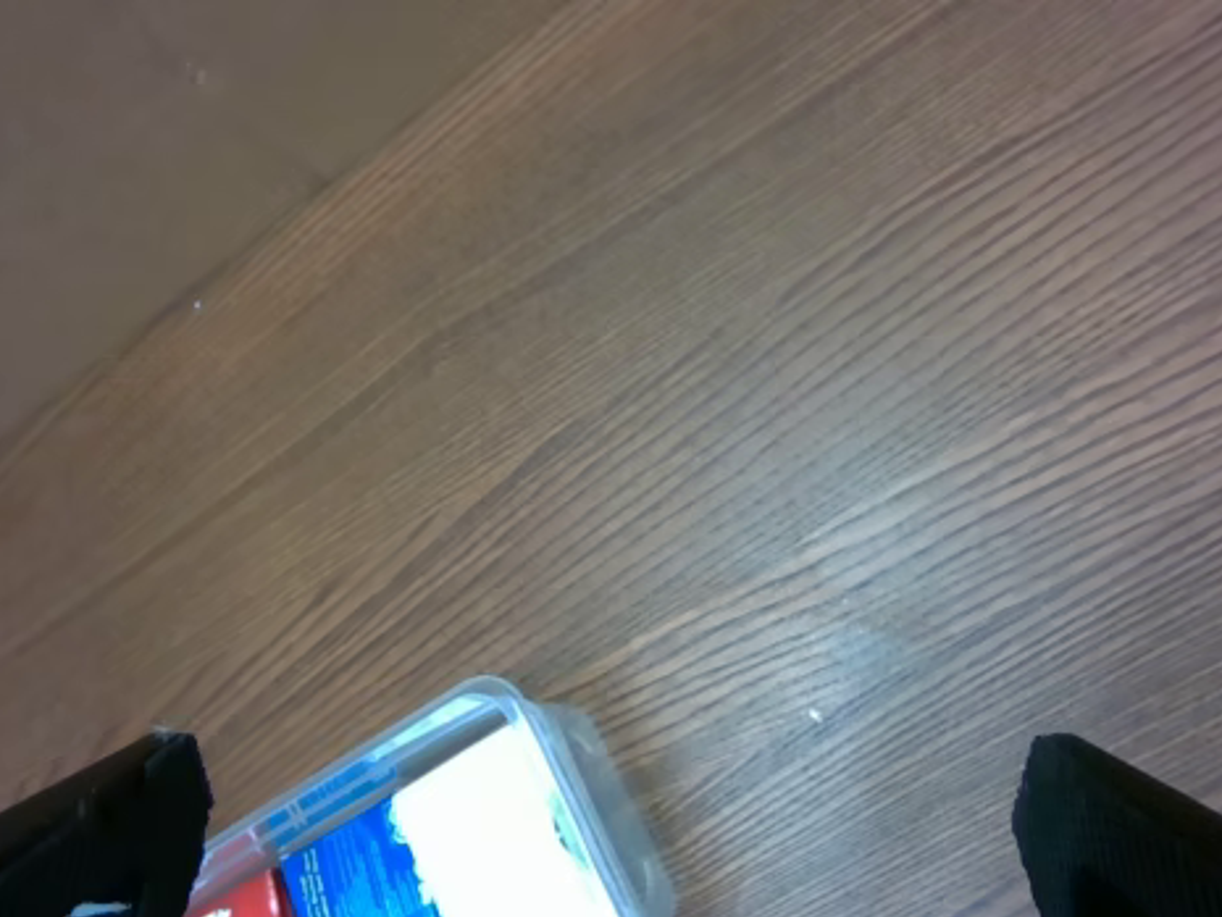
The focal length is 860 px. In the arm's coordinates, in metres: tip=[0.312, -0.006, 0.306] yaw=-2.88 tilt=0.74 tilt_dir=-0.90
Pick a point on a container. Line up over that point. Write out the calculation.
Container: at (597, 823)
Spot straight below the gripper: (841, 704)
Gap right in the image ≈ -0.107 m
Gap up in the image ≈ -0.053 m
Image right, in the arm's axes = (cos(yaw), sin(yaw)) = (cos(-2.88), sin(-2.88)) = (-0.966, -0.259)
Image up, in the arm's axes = (-sin(yaw), cos(yaw)) = (0.259, -0.966)
Move = gap right · image right + gap up · image up = -0.107 · (-0.966, -0.259) + (-0.053) · (0.259, -0.966) = (0.090, 0.079) m
New position = tip + move = (0.312, -0.006) + (0.090, 0.079) = (0.402, 0.073) m
Distance to move = √(0.090² + 0.079²) = 0.120 m
Lined up already (within 0.02 m)? 0.120 ≥ 0.02, so no
